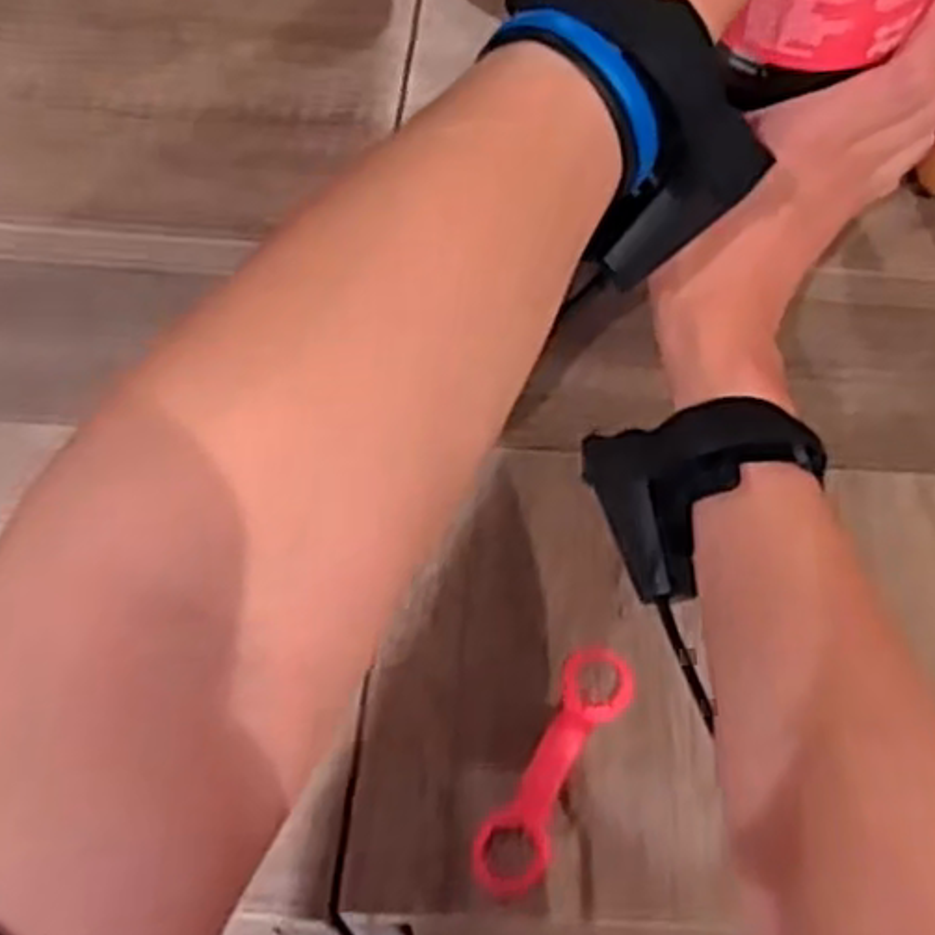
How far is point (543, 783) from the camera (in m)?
0.639
